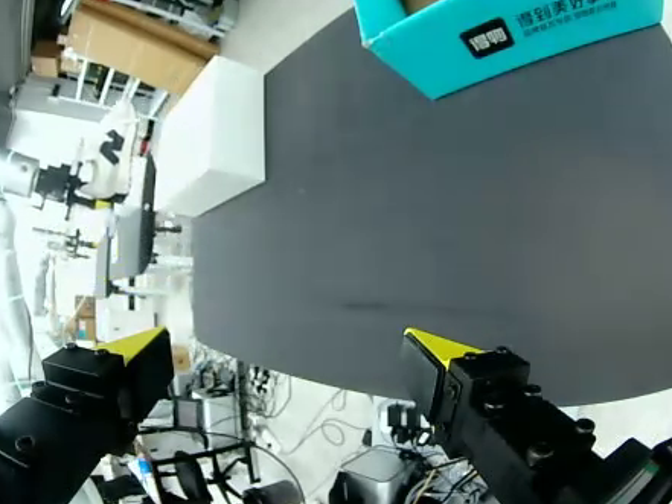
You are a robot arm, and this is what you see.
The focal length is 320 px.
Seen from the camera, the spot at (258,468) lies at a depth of 6.2 feet.
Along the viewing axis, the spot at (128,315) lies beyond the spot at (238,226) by 8.0 feet.
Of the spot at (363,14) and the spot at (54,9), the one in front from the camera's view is the spot at (363,14).
